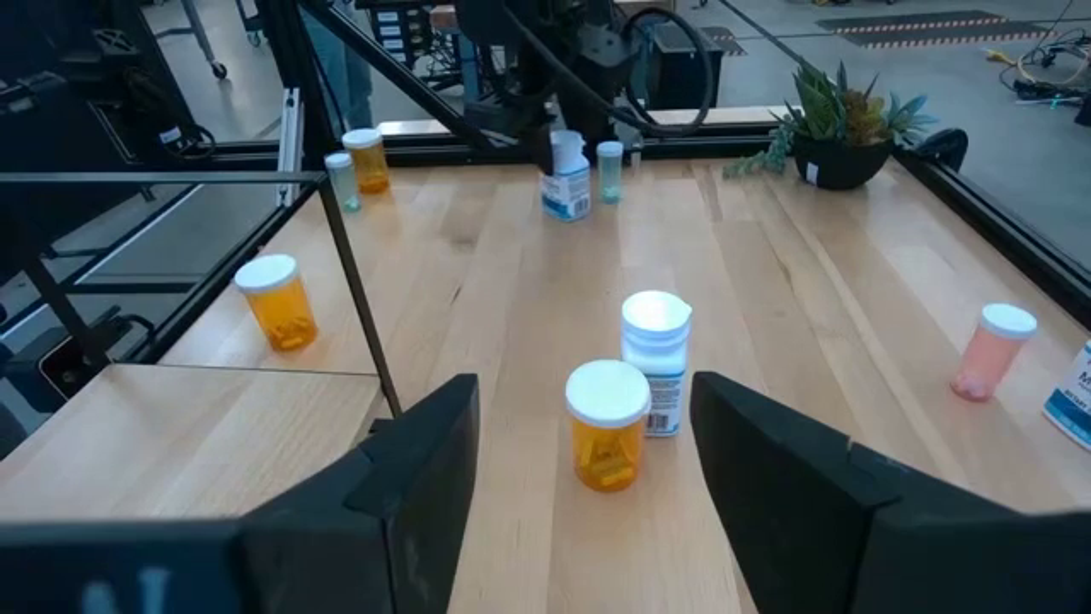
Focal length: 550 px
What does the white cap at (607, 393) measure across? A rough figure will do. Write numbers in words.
four centimetres

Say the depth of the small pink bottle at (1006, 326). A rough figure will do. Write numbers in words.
thirty-two centimetres

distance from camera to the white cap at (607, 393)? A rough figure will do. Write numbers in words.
twenty-nine centimetres

